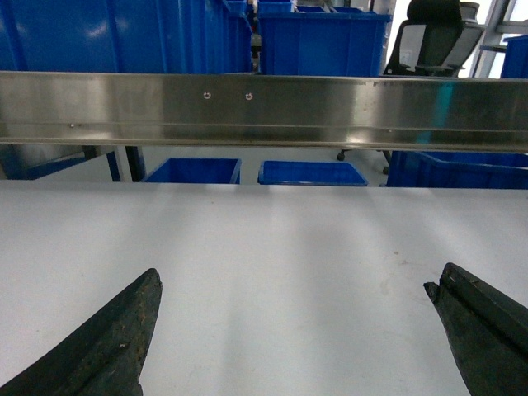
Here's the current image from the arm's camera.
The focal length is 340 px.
The steel rail at (x=264, y=111) sits 39.5 cm from the gripper's fingertips.
